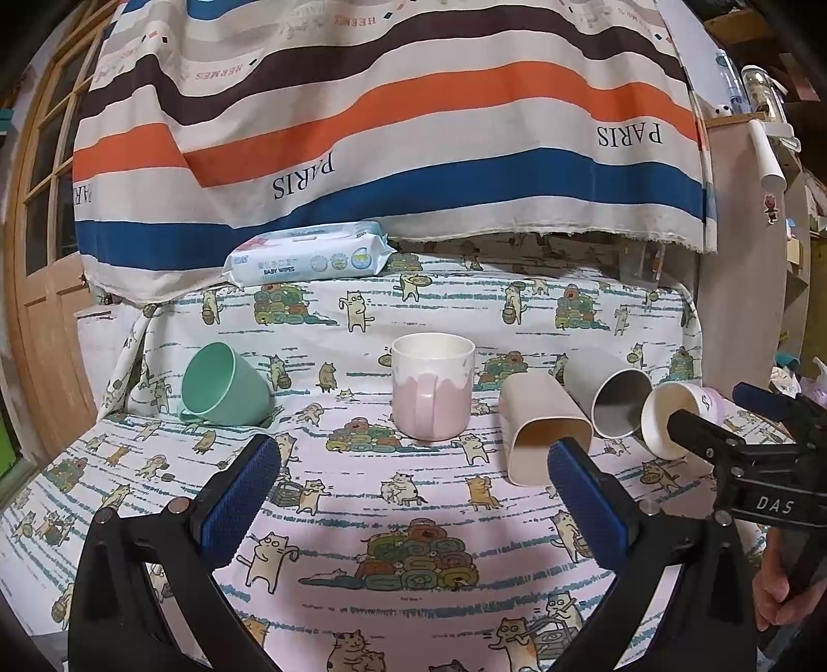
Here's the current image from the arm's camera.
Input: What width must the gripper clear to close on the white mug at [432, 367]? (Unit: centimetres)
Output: 7.6 cm
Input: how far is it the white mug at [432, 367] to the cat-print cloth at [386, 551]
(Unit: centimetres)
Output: 15.8 cm
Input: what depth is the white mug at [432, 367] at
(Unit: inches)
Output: 10.9 in
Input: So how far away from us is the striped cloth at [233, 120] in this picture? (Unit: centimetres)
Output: 29.8 cm
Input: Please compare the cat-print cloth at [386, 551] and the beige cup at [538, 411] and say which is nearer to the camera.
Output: the cat-print cloth
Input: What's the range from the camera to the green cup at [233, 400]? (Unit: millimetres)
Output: 302 mm
